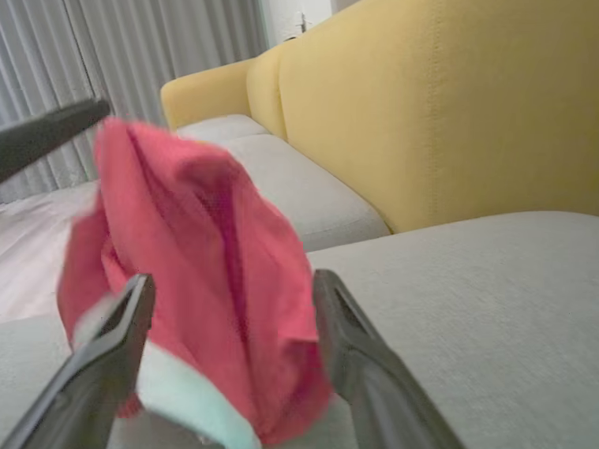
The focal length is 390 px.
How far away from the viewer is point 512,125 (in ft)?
1.933

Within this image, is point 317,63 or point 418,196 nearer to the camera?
point 418,196

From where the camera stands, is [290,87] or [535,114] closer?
[535,114]

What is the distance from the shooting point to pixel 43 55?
306.4 centimetres

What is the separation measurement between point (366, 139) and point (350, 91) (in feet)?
0.354

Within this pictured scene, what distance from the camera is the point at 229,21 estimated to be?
3.363 meters

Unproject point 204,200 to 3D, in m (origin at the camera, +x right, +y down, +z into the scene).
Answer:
(-0.047, -0.012, 0.188)

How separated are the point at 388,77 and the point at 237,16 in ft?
10.480

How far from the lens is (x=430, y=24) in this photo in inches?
22.02

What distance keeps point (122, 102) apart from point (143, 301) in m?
3.722

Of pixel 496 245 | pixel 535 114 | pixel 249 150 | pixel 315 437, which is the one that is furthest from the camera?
pixel 249 150

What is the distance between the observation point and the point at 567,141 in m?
0.615

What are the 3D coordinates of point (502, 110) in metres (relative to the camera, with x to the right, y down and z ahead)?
(0.264, -0.149, 0.580)

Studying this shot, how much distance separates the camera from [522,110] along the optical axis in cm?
58.4

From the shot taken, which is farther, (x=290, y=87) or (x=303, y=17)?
(x=303, y=17)

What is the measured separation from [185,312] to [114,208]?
0.062 m

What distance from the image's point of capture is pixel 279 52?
1.607 m

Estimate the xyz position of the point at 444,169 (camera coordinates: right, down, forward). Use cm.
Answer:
(20.2, -7.7, 60.6)

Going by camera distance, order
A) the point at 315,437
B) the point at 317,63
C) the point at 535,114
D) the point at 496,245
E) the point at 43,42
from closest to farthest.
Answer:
the point at 315,437, the point at 496,245, the point at 535,114, the point at 317,63, the point at 43,42

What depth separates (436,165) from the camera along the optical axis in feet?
1.995

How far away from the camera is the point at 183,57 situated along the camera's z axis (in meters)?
3.356

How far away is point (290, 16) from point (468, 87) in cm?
214.1

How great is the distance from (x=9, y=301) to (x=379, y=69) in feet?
4.925
